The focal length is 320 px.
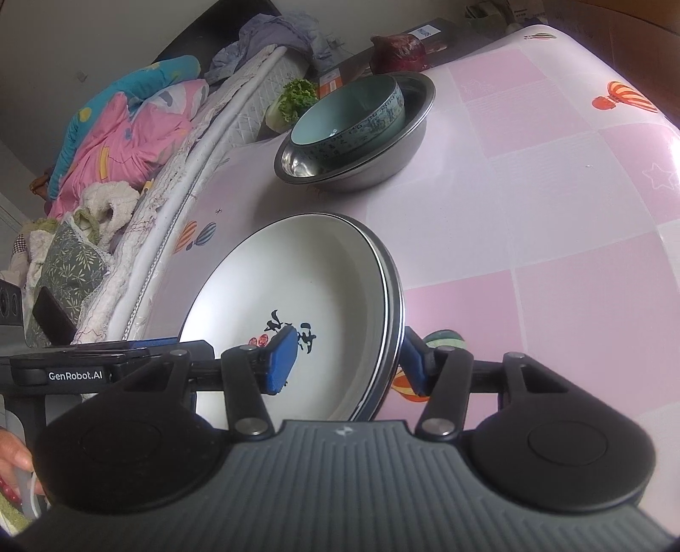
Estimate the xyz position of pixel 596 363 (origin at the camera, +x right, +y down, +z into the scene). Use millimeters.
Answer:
(123, 51, 113)

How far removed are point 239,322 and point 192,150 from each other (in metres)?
0.632

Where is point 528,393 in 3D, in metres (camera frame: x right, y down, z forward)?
(0.044, 0.032, 0.062)

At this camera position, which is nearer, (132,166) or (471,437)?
(471,437)

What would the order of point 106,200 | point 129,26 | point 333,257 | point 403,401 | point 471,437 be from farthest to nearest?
point 129,26, point 106,200, point 333,257, point 403,401, point 471,437

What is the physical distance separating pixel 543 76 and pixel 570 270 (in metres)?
0.233

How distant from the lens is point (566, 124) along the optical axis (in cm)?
19.7

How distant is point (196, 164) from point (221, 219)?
0.355m

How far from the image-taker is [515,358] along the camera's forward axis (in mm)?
82

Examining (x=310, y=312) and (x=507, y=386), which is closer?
(x=507, y=386)

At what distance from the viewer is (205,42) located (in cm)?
140.9

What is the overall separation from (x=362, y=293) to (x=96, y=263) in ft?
1.829

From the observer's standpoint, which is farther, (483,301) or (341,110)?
(341,110)

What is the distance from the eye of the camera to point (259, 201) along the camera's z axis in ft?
1.237

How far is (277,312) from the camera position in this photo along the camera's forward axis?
8.10 inches

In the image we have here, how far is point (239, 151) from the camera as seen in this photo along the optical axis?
0.606 metres

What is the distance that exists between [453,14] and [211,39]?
135.9cm

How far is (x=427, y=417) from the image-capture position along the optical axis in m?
0.060

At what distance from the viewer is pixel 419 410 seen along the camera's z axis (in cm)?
15.3

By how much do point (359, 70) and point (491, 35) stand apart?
98.9 centimetres

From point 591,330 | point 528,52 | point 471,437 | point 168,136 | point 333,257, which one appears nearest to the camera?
point 471,437

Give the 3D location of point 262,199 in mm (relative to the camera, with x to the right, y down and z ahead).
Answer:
(-100, -73, 373)

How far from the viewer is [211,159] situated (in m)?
0.725
